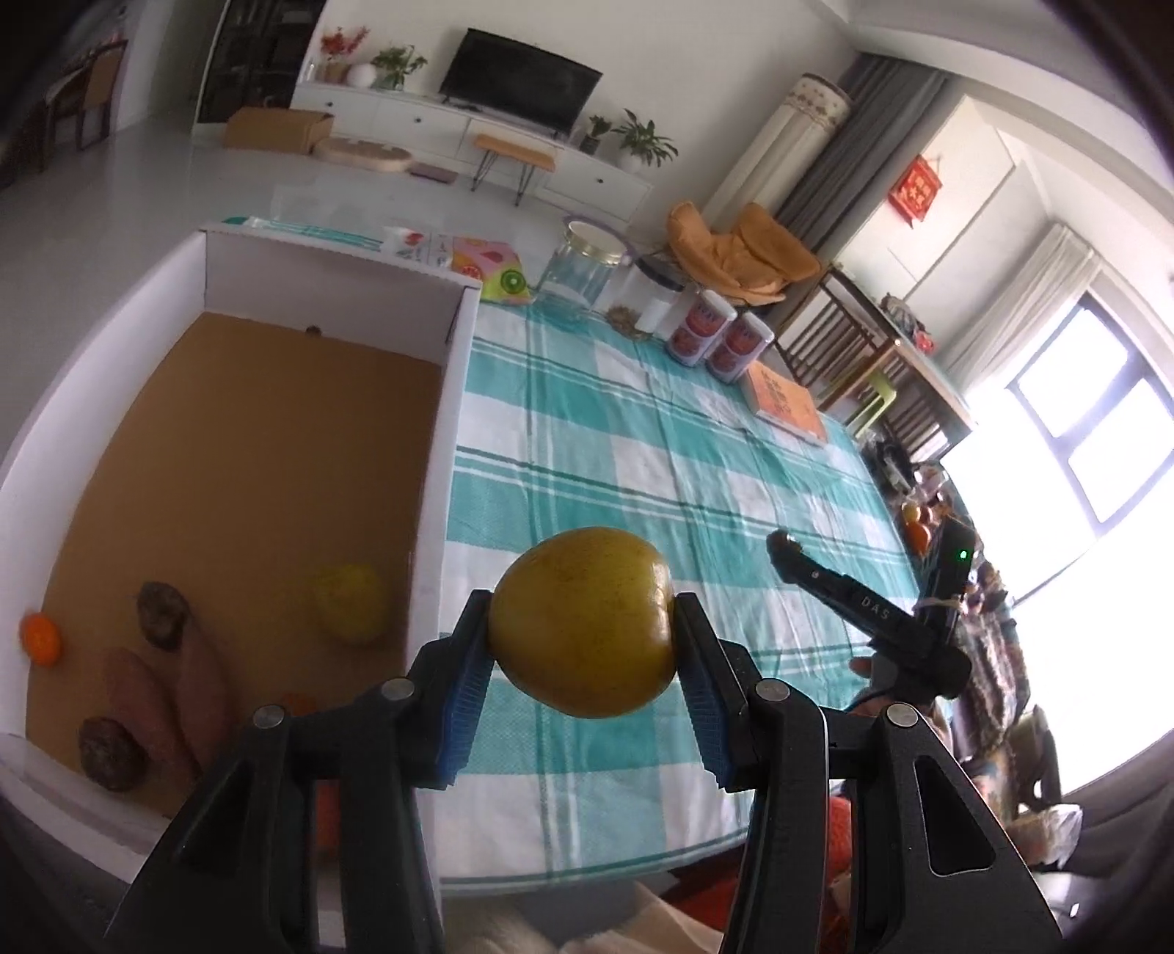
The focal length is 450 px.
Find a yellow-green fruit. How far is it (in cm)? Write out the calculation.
Location: (580, 610)
Opposite edges: (489, 625), (670, 620)
Size in the image = sqrt((670 - 489)**2 + (625 - 620)**2) = 181 px
Actual size ~ 4.2 cm
Depth = focal length * actual size / size in the image = 450 * 4.2 / 181 = 10.4 cm
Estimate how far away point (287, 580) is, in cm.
25.4
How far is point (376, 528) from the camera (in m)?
0.310
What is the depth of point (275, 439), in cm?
30.3
